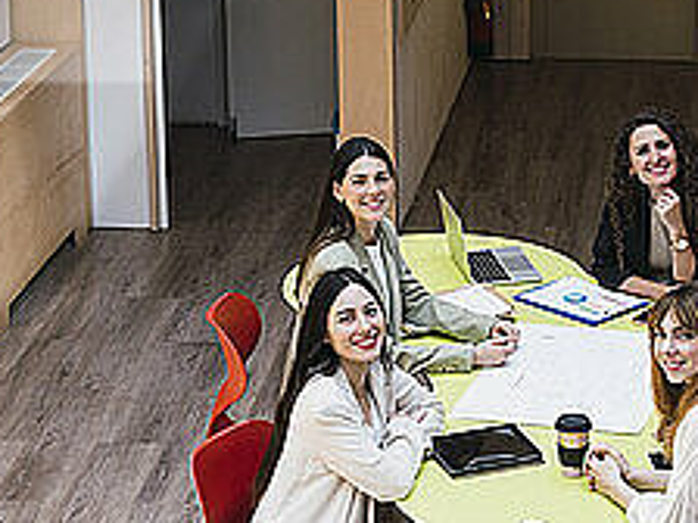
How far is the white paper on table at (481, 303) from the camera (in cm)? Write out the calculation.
Opposite edges: (443, 292), (511, 319)
Actual span ≈ 20.4 cm
Apparent span = sqrt((511 - 443)^2 + (319 - 292)^2) = 73 px
Focal length ≈ 2680 px
Distance from the camera = focal length * actual span / apparent span = 2680 * 20.4 / 73 = 748.9 cm
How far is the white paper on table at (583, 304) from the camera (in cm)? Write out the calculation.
Opposite edges: (516, 297), (649, 303)
Actual span ≈ 37.6 cm
Apparent span = sqrt((649 - 516)^2 + (303 - 297)^2) = 133 px
Distance from the camera = focal length * actual span / apparent span = 2680 * 37.6 / 133 = 757.7 cm
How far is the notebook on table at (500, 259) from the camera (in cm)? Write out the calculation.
Opposite edges: (436, 202), (542, 278)
Actual span ≈ 38.5 cm
Apparent span = sqrt((542 - 436)^2 + (278 - 202)^2) = 130 px
Distance from the camera = focal length * actual span / apparent span = 2680 * 38.5 / 130 = 793.7 cm
